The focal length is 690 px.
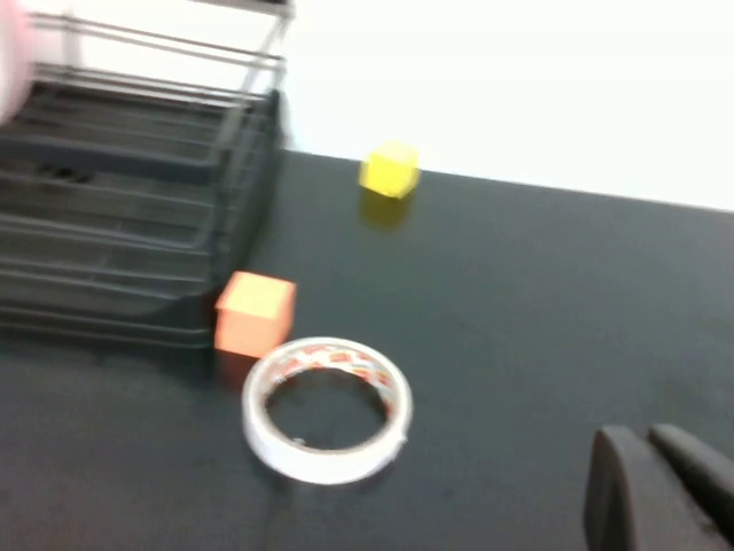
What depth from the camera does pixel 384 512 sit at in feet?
1.209

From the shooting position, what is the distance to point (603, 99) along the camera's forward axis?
2.069 feet

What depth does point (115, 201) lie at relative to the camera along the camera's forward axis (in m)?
0.535

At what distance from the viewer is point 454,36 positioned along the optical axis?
0.604 metres

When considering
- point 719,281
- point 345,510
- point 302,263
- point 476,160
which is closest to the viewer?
point 345,510

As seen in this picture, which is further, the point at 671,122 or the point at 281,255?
the point at 671,122

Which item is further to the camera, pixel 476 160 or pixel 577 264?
pixel 476 160

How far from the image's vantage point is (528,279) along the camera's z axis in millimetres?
545

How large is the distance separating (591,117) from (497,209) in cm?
12.7

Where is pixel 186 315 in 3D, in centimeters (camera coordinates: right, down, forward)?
(-11.0, 1.5, 42.8)

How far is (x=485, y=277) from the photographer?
0.540 m

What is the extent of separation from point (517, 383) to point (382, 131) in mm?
308

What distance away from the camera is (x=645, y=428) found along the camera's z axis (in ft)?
1.450

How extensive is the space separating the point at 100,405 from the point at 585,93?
0.483 m

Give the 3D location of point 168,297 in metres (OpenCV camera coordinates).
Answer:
(-0.121, 0.005, 0.428)

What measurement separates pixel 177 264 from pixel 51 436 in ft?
0.496

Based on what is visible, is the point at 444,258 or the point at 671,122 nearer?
the point at 444,258

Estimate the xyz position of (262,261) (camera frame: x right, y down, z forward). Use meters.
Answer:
(-0.076, -0.022, 0.515)

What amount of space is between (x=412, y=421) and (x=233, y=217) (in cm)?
19.2

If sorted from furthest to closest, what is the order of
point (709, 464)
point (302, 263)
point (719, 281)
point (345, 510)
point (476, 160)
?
point (476, 160) → point (719, 281) → point (302, 263) → point (345, 510) → point (709, 464)

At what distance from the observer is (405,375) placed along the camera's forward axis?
44.7 centimetres

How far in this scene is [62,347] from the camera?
1.389ft

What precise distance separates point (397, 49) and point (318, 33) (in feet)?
0.231
